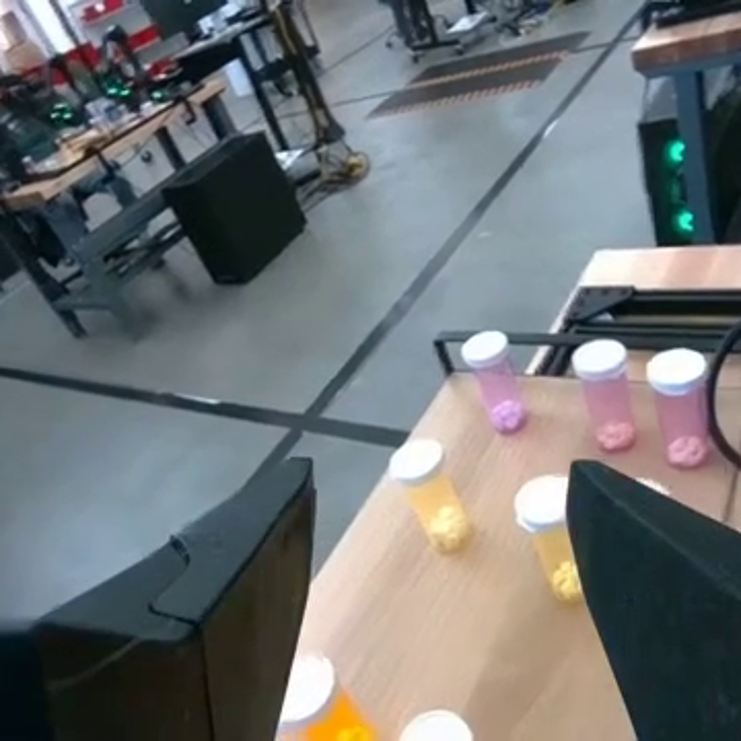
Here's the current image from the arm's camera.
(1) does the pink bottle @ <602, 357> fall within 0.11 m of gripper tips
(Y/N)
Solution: N
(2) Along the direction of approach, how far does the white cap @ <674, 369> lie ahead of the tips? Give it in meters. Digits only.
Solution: 0.203
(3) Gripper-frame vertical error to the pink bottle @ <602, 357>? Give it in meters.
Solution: 0.052 down
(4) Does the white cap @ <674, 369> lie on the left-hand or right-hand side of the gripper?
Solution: right
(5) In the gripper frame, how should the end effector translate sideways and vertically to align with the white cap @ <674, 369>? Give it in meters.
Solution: 0.123 right, 0.050 down
